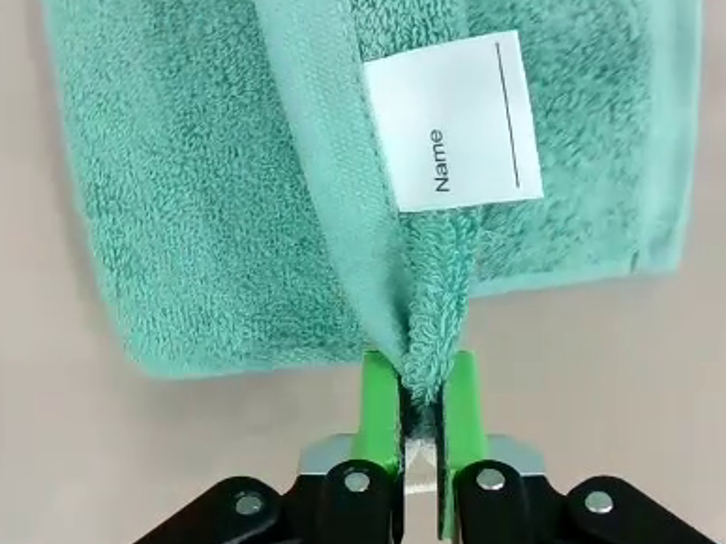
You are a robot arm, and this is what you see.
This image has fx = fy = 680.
closer to camera: the white tag at (451, 122) or the spot at pixel (181, 199)?
A) the white tag at (451, 122)
B) the spot at pixel (181, 199)
A)

Need depth of the spot at pixel (96, 137) from the camera.
A) 17.0 centimeters
B) 25.8 centimeters
A)

What's the camera's distance to the spot at pixel (599, 226)?
A) 39.0 centimeters
B) 20.3 centimeters
B)

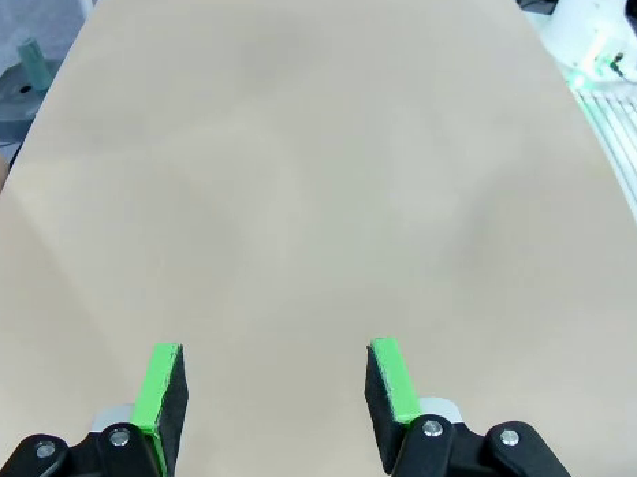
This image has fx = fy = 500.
closer to camera: the spot at pixel (507, 291) or the spot at pixel (244, 8)?
A) the spot at pixel (507, 291)
B) the spot at pixel (244, 8)
A)

Need depth of the spot at pixel (495, 207) from the camera.
A) 41.1 centimeters
B) 20.5 centimeters
A)

What's the camera's distance to the spot at pixel (313, 32)?
A) 37.7 centimeters
B) 54.5 centimeters
B)

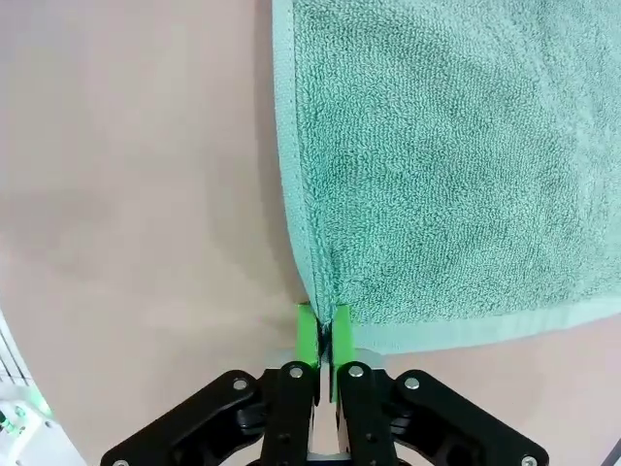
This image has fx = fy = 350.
Need depth of the towel at (445, 164) from the camera.
A) 5.4 centimeters
B) 12.8 centimeters
C) 8.3 centimeters
B)

What's the camera's distance to the spot at pixel (140, 295)?
A) 9.2 centimeters
B) 14.4 centimeters
B)

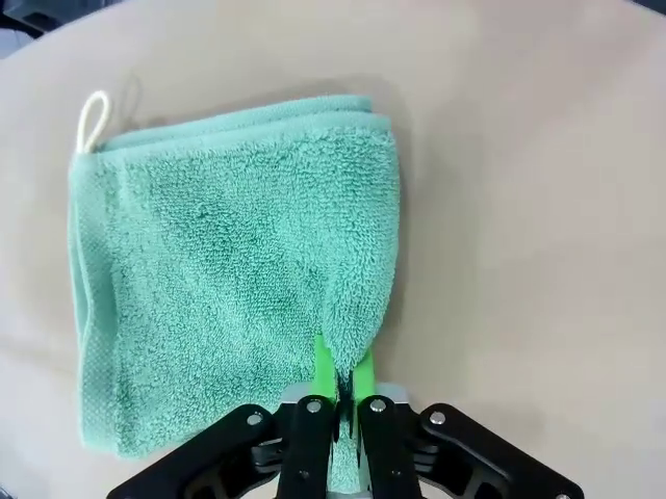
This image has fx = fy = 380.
Need depth of the white loop tag at (92, 114) from the camera.
A) 11.5 centimeters
B) 17.4 centimeters
B)

What's the camera's distance to the spot at pixel (348, 255)?
A) 12.4 centimeters
B) 19.7 centimeters
A)

